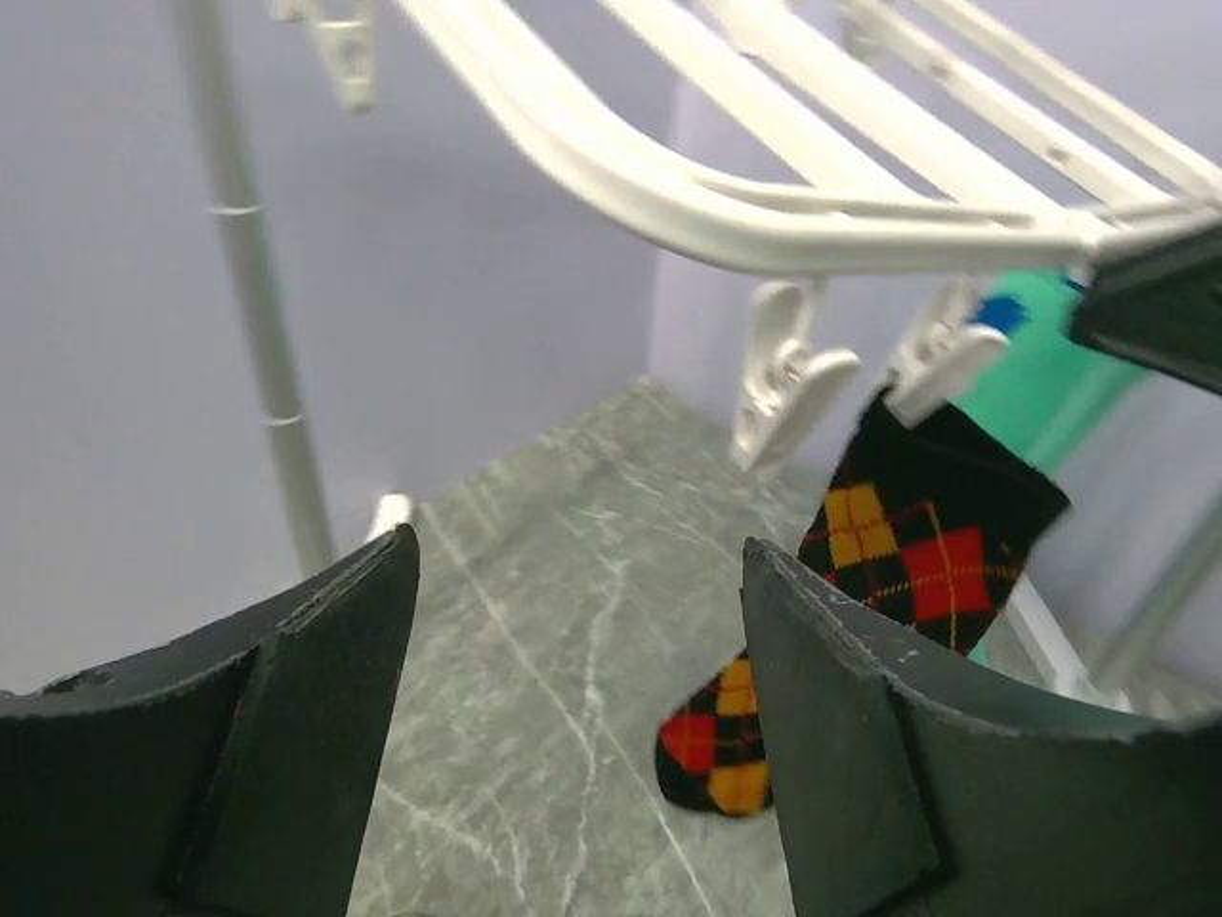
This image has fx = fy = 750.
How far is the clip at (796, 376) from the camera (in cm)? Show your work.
Real size ≈ 2.7 cm
Endpoints: (741, 368), (847, 384)
Size in pixels = √((847 - 741)² + (384 - 368)²) = 107 px
Depth = focal length × real size / size in pixels = 750 × 2.7 / 107 = 18.9 cm
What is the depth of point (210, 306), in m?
0.508
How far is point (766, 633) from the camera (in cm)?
12.8
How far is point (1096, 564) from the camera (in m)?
0.687
